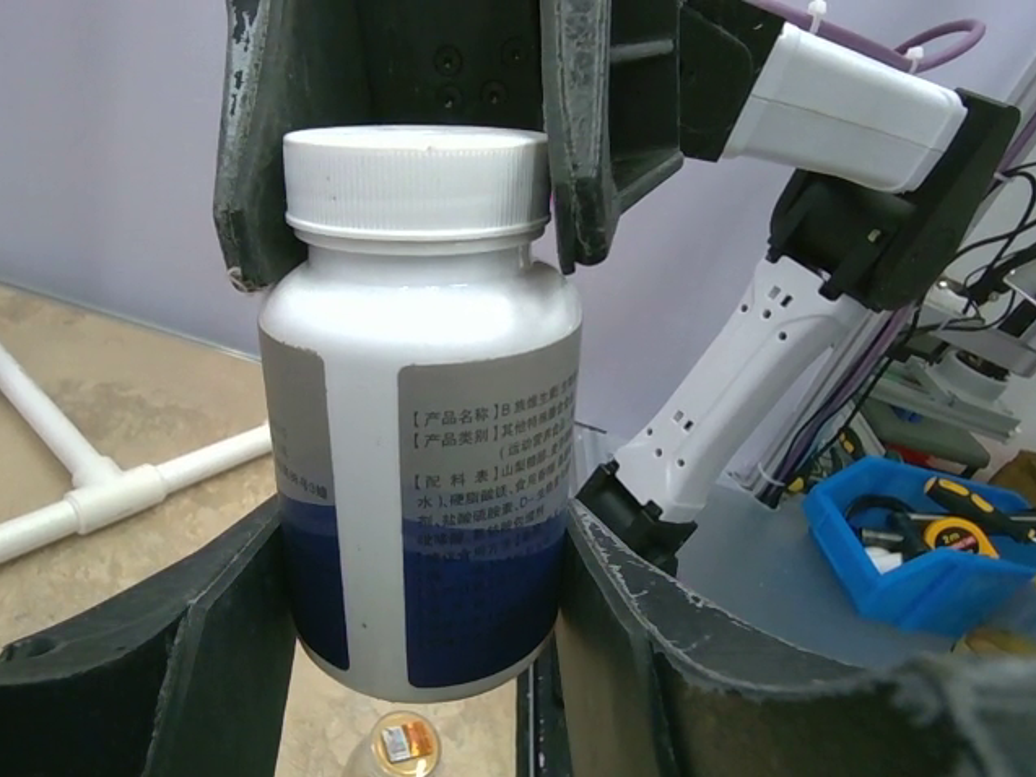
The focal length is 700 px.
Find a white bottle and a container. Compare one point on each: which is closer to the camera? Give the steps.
White bottle: pixel (418, 325), depth ≈ 9.2 cm
Container: pixel (940, 592), depth ≈ 67.4 cm
Depths: 9.2 < 67.4
Closer to the camera: white bottle
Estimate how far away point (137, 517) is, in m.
0.56
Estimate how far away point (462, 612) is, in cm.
10.8
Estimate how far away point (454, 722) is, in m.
0.50
